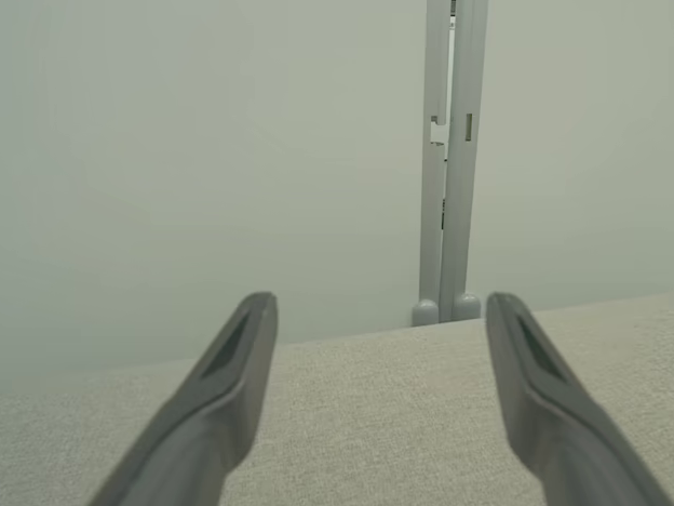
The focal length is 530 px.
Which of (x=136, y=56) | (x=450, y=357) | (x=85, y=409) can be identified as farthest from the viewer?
(x=136, y=56)

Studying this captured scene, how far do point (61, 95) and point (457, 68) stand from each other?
1.496 ft

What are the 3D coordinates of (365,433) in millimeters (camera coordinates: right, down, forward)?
(18, 111, 318)

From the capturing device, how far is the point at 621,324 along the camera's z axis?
1.442 ft

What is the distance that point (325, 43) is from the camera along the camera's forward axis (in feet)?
2.013

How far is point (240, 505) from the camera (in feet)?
0.892

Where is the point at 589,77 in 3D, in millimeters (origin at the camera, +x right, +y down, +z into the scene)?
(329, -229, 684)

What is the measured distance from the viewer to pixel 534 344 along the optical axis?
93 millimetres

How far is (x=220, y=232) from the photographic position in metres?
0.671

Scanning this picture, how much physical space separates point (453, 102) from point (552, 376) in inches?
24.87

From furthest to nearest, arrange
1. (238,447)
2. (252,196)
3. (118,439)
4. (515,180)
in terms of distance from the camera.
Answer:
(515,180), (252,196), (118,439), (238,447)

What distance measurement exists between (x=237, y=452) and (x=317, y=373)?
1.022 ft

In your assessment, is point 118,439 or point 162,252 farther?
point 162,252

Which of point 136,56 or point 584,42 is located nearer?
point 136,56

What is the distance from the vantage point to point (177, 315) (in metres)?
0.701

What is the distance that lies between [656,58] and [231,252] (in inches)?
24.19

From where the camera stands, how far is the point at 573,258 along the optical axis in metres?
0.783

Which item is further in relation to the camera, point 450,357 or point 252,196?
point 252,196

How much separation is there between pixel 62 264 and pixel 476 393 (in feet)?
1.736

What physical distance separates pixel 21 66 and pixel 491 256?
0.622 m

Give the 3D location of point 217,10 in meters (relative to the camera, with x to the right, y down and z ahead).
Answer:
(-0.128, -0.261, 0.582)

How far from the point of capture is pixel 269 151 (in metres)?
0.646

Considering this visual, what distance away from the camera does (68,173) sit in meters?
0.613
